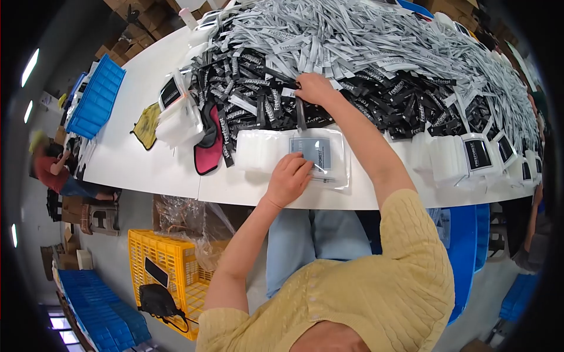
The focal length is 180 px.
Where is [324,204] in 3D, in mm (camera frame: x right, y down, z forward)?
(100, 65, 412)

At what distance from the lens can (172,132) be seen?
1.408 feet

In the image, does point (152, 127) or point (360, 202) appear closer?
point (360, 202)

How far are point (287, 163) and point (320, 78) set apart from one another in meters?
0.214

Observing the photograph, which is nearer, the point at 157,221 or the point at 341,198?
the point at 341,198

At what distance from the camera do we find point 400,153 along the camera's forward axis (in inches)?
16.13

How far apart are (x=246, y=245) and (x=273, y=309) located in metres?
0.144

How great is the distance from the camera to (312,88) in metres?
0.369

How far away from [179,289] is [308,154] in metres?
0.661

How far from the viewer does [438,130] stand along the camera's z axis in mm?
329

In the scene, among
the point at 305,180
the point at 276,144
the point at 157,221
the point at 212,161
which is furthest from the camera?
the point at 157,221

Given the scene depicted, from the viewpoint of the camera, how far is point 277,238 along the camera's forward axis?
51.8cm

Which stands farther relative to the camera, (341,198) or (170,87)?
(170,87)

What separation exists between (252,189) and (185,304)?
0.549 metres

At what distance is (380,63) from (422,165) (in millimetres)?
295

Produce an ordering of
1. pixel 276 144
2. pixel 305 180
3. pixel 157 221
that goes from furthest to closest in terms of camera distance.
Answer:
pixel 157 221 > pixel 276 144 > pixel 305 180

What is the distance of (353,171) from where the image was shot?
41.8 cm

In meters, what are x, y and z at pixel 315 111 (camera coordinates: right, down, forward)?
(0.090, -0.175, 0.457)

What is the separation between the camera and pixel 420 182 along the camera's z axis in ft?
1.227

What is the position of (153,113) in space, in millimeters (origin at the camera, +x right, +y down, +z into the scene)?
(-568, -281, 616)

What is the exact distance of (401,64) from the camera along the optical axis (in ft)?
1.140

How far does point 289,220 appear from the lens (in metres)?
0.503

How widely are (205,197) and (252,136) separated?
22.1 centimetres
